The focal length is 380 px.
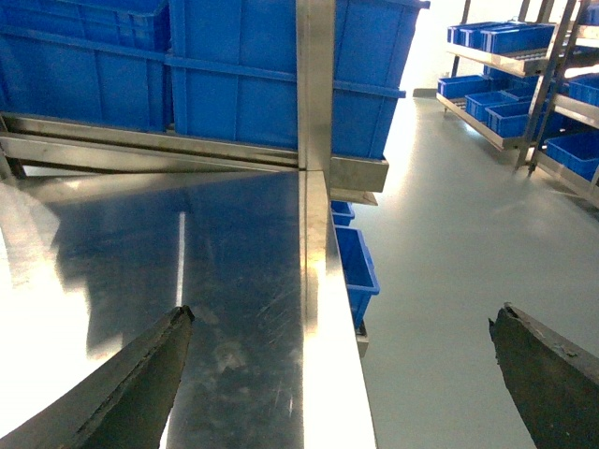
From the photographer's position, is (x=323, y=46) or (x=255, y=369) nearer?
(x=255, y=369)

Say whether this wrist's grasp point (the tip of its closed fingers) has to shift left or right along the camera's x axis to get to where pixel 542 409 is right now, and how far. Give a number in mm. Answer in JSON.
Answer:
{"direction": "right", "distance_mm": 42}

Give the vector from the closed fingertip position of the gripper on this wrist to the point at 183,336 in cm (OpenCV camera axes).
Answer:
(-4.2, 0.5, 0.0)

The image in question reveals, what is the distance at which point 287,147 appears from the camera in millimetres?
803

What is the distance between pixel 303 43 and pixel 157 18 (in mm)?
317

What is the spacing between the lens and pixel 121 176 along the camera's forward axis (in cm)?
72.2

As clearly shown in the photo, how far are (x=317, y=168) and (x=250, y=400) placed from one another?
1.688ft

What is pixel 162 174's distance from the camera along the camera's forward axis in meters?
0.73

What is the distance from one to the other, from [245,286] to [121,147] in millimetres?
489

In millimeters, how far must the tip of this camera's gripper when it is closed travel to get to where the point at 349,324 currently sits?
294

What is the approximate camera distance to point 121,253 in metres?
0.49

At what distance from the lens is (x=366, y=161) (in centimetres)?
79.7

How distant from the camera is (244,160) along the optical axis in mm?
778

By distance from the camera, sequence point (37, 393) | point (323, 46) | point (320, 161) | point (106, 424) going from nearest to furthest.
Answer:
point (106, 424), point (37, 393), point (323, 46), point (320, 161)

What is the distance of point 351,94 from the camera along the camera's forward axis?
0.75m

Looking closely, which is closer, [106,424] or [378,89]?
[106,424]

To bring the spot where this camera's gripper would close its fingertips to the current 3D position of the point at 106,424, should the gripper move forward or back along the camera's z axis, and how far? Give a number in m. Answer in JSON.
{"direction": "back", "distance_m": 0.032}

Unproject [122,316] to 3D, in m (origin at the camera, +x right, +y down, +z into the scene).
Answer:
(-0.192, 0.087, 0.394)

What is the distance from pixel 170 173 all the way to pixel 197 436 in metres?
0.57

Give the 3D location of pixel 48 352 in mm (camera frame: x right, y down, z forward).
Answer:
(-241, 111, 352)

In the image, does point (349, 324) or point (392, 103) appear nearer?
point (349, 324)

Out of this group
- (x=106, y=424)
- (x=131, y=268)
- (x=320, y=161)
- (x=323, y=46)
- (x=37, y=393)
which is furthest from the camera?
(x=320, y=161)

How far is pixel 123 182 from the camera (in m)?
0.70

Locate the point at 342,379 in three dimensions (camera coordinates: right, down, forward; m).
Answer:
(0.032, 0.127, 0.327)

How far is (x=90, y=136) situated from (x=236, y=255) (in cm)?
47.8

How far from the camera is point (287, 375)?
0.33m

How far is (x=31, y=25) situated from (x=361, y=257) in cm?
98.7
